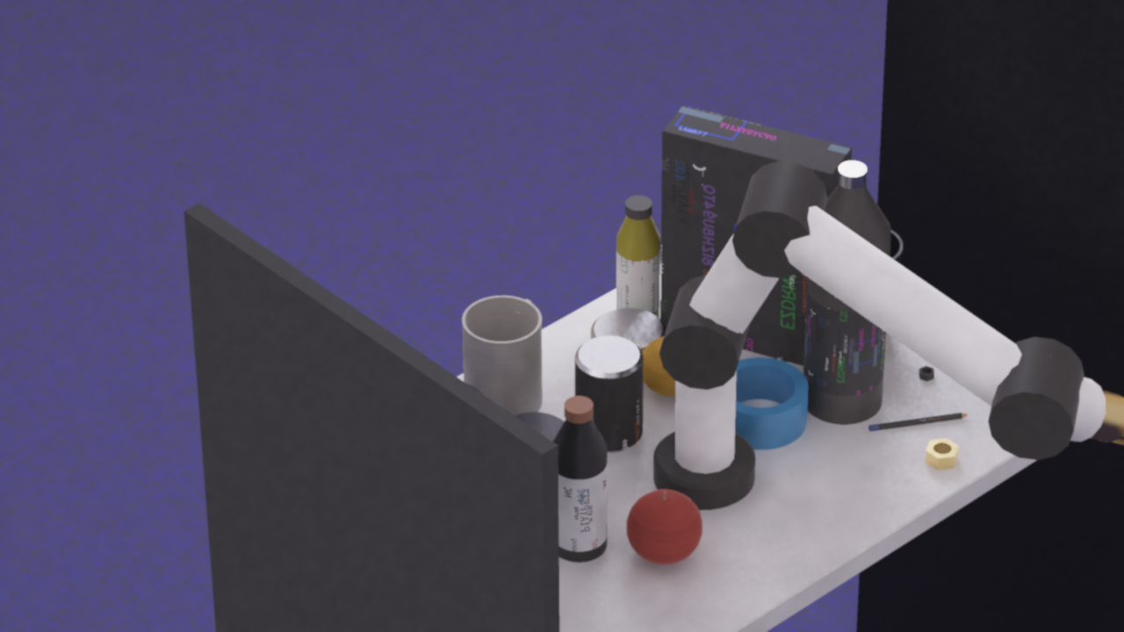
For the log: distance between the nut at <941, 454> and the bottle at <638, 258>? Use metres. A rough figure will do.
Answer:
0.4
Calculate the distance from the mug at <504, 352> to the spot at <667, 487>. Use metres. A rough figure will do.
Answer:
0.2
The spot at <667, 487> — depth? Use metres. A rough figure will do.
Answer:
4.3
Looking at this photo, what's the depth of the nut at <941, 454>? Use metres. A rough figure will do.
Answer:
4.4
Estimate how far the can at <613, 388> lies from the spot at <1023, 396> in the physical scene. Use metres. A rough figure will do.
Answer:
0.6
